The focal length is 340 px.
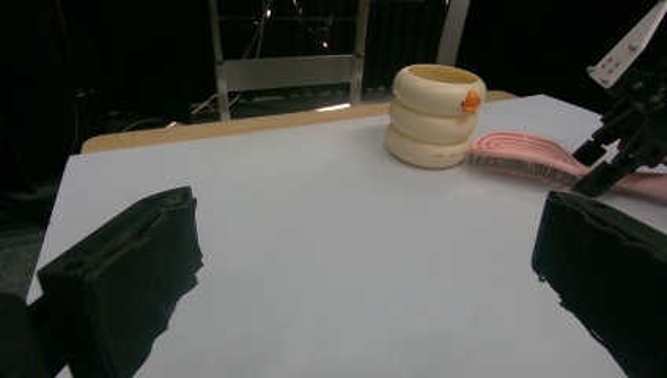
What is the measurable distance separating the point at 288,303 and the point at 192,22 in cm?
176.6

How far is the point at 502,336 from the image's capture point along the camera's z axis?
221 mm

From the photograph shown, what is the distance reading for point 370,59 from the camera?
233.5 centimetres

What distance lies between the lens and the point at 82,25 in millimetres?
1548

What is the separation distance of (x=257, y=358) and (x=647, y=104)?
0.40m

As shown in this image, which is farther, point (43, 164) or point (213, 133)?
point (43, 164)

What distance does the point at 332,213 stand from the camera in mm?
320

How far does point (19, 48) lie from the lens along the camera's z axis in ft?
3.60

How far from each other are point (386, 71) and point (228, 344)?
2460 millimetres

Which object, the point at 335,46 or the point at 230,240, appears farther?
the point at 335,46

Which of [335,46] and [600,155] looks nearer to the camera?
[600,155]

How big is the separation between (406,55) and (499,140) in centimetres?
220.8

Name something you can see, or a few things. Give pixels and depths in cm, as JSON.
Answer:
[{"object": "cream ringed holder", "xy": [438, 111], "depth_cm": 35.8}]

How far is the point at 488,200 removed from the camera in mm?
354

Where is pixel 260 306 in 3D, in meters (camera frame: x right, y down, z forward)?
(-0.049, 0.078, 0.229)

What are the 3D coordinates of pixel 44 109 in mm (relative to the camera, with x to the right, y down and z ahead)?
(-1021, -283, 1198)

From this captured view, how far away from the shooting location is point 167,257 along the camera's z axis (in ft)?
0.24

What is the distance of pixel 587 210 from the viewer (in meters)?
0.07
